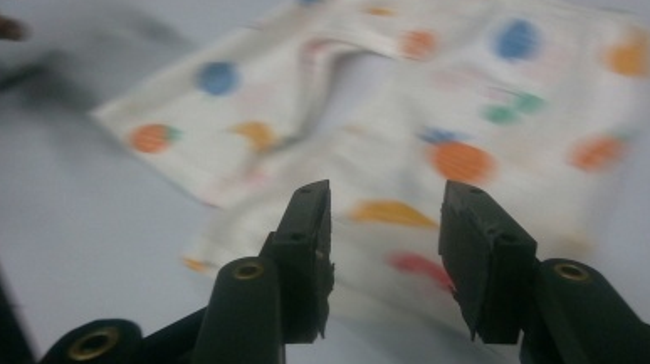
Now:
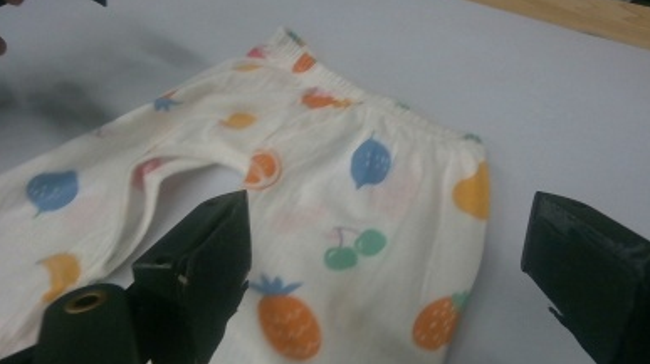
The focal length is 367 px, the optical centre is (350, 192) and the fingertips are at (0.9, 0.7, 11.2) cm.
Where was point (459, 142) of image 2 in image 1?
[607, 16]
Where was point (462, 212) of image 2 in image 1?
[621, 71]
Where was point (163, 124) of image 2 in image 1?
[310, 19]
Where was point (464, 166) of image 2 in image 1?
[618, 34]
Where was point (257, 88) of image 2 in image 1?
out of view
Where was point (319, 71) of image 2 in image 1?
out of view
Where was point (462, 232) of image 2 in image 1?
[622, 90]
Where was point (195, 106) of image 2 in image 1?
[334, 2]
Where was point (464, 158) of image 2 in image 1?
[617, 27]
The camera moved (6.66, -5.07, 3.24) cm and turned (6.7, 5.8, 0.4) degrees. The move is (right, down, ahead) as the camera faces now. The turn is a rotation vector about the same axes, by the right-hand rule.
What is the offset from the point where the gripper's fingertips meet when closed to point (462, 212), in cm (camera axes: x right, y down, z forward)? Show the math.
Same point in image 1: (621, 71)
Lens distortion: small
Without the rotation = (621, 71) rotated by (-6.7, -5.8, -0.4) degrees = (560, 122)
Parallax in x = 560 − 462 = 98 px
Pixels from centre = 560 − 350 = 210 px
Depth = (focal length × move right − pixels from centre × move ahead) ÷ parallax = (367 × 6.66 − 210 × 3.24) ÷ 98 = (2444.22 − 680.4) ÷ 98 = 1763.82 ÷ 98 = 18.0 cm
Right of the camera = (x − centre x) × depth ÷ focal length = (462 − 350) × 18.0 ÷ 367 = 5.5 cm
Down from the camera = (y − centre y) × depth ÷ focal length = (212 − 192) × 18.0 ÷ 367 = 1.0 cm
From the fingertips = (right, down, depth) − fingertips = (5.5, 1.0, 18.0) − (0.9, 0.7, 11.2) = (4.6, 0.3, 6.8) cm
Between the fingers? no
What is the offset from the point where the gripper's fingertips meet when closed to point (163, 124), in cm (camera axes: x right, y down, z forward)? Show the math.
Same point in image 1: (310, 19)
Lens distortion: small
Without the rotation = (310, 19) rotated by (-6.7, -5.8, -0.4) degrees = (274, 67)
Parallax in x = 274 − 163 = 111 px
Pixels from centre = 274 − 350 = -76 px
Depth = (focal length × move right − pixels from centre × move ahead) ÷ parallax = (367 × 6.66 − (-76) × 3.24) ÷ 111 = (2444.22 − (-246.24)) ÷ 111 = 2690.46 ÷ 111 = 24.2 cm
Right of the camera = (x − centre x) × depth ÷ focal length = (163 − 350) × 24.2 ÷ 367 = -12.3 cm
Down from the camera = (y − centre y) × depth ÷ focal length = (124 − 192) × 24.2 ÷ 367 = -4.5 cm
From the fingertips = (right, down, depth) − fingertips = (-12.3, -4.5, 24.2) − (0.9, 0.7, 11.2) = (-13.2, -5.2, 13.0) cm
Between the fingers? no
